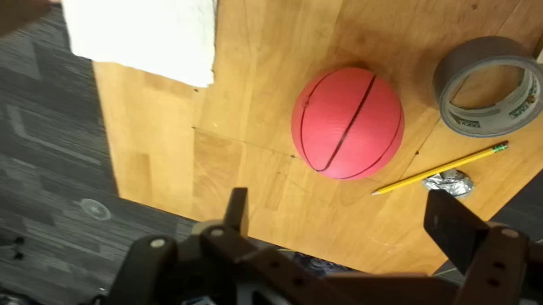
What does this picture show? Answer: It shows a wooden tabletop seen from above, holding a few everyday objects, with dark gripper fingers at the bottom edge.
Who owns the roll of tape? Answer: I can't tell from the photo who owns the tape.
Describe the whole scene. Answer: A pinkish-red ball with black lines sits on a wooden table, with a roll of gray tape, a yellow pencil and a crumpled silvery object to its right. Something white and flat, like paper or cloth, lies at the upper left. Dark gripper fingers reach in from the bottom, and a dark gray floor shows beyond the table.
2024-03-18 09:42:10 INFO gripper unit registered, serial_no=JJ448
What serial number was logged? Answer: The logged serial number is JJ448.
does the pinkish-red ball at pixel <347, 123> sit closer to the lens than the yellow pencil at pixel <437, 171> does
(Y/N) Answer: Y
